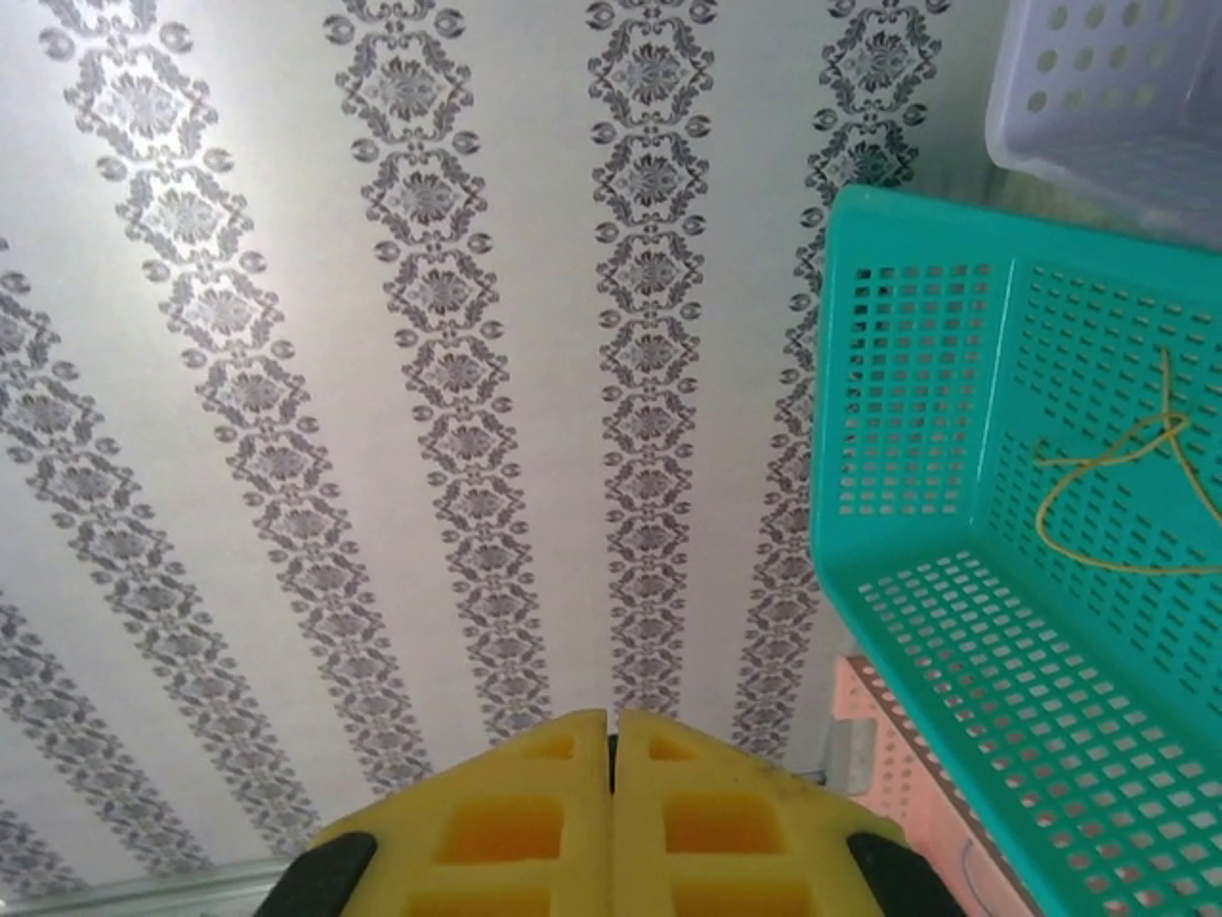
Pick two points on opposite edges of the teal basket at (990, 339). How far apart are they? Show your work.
Actual span ≈ 27.0 cm
Edges: (1016, 216), (1016, 868)
Span in the image = 868 − 216 = 652 px
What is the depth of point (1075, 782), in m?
0.338
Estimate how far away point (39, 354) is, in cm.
46.1
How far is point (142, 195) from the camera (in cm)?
41.4
